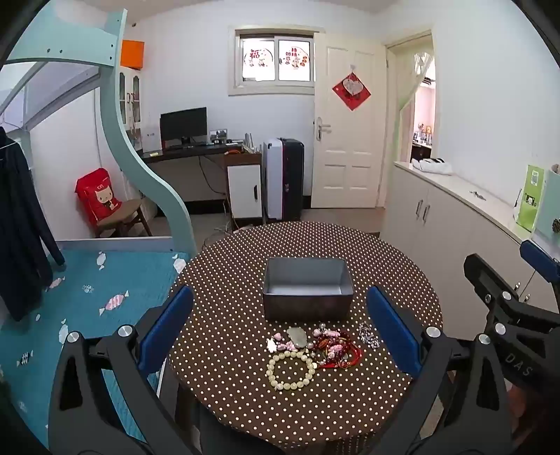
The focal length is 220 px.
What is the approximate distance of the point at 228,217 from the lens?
2299 mm

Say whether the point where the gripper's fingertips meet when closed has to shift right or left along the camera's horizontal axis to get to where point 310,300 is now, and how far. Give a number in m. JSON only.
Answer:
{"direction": "right", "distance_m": 0.047}

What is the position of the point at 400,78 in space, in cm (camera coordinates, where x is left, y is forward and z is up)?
(-135.3, 171.4, 165.6)

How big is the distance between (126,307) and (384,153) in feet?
8.66

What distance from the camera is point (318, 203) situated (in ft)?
8.00

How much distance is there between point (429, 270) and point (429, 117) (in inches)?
182.38

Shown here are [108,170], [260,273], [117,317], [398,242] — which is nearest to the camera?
[260,273]

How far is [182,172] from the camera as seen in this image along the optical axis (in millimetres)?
2207

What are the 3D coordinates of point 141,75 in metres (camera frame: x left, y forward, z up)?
(1.536, 1.547, 1.653)

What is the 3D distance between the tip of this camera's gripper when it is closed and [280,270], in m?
0.28

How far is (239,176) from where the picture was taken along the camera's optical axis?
168.6 centimetres

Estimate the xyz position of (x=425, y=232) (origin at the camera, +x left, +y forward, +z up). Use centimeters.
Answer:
(-83.1, 103.1, -3.9)

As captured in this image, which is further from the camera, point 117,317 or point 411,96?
point 411,96

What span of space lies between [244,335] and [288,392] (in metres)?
0.12

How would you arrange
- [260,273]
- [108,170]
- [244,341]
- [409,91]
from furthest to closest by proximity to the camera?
[409,91], [108,170], [260,273], [244,341]

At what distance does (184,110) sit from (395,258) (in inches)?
90.16

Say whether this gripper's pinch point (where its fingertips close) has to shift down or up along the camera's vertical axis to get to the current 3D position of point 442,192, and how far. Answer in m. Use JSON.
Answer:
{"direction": "up", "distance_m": 0.203}

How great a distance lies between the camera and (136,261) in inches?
33.98

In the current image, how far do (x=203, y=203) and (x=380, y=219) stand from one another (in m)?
2.04

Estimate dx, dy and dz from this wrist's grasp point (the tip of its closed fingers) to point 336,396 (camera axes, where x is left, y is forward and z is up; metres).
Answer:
(-0.076, 0.086, -0.198)

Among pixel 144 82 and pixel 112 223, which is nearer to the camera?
pixel 112 223

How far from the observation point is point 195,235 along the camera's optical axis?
6.458 ft

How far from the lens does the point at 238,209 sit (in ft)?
6.01

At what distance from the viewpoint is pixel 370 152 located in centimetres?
217.1

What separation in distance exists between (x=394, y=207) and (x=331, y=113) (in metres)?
1.24

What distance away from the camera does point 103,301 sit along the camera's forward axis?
62.6cm

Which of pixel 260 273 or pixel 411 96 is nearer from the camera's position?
pixel 260 273
